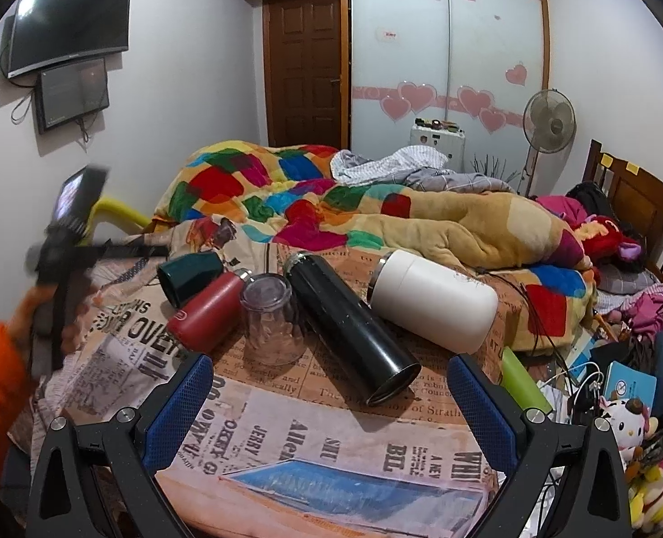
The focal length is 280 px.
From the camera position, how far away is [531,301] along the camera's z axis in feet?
1.49

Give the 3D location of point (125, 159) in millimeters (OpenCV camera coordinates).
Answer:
(-1126, -618, 1139)

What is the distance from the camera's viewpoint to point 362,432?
9.07 inches

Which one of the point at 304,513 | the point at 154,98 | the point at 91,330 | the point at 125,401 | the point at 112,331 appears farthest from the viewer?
the point at 154,98

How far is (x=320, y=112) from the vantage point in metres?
2.42

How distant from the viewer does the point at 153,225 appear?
0.82 meters

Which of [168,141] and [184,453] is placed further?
[168,141]

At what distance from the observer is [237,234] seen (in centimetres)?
58.5

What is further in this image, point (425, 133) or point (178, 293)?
point (425, 133)

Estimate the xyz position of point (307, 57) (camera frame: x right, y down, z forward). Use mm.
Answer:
(-217, -2033, 2099)

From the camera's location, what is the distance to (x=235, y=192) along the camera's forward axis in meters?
0.77

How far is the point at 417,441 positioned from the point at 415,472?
32mm

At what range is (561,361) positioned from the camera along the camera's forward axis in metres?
0.43

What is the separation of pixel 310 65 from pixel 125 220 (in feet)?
7.00

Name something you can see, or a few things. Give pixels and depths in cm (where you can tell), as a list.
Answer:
- cloth-covered round table (336, 512): 16.9 cm
- multicoloured quilt (345, 215): 75.3 cm
- white flask (433, 305): 26.7 cm
- black flask (352, 327): 25.8 cm
- clear glass (271, 325)

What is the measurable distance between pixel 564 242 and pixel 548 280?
0.13 metres

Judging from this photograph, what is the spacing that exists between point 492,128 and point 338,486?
224.2cm

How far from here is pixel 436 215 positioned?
66.3 cm
